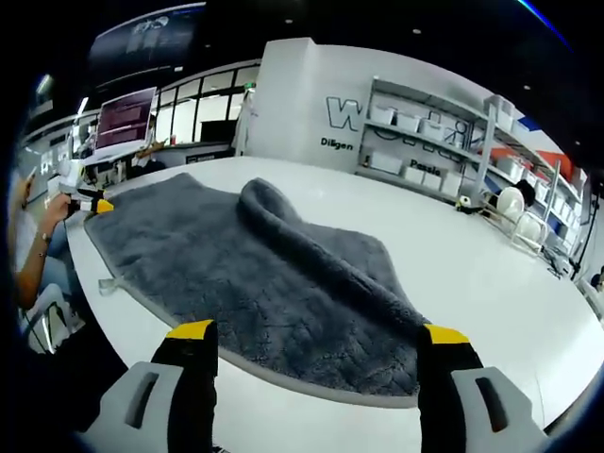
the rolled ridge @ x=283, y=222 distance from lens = 281 mm
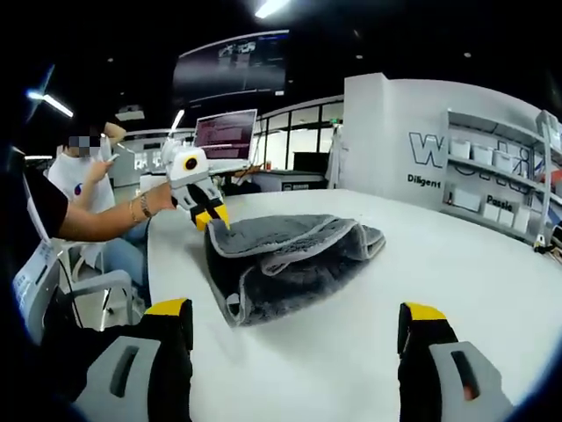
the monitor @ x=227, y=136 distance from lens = 713 mm
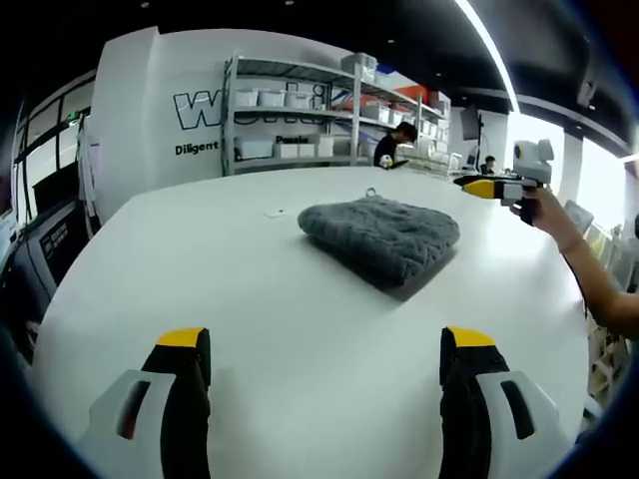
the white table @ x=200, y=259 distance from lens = 250 mm
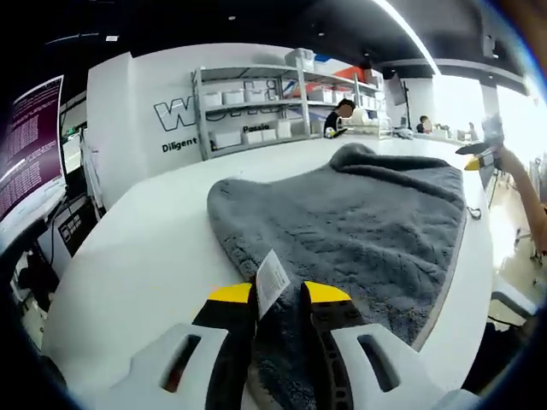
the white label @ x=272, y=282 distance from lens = 87 mm
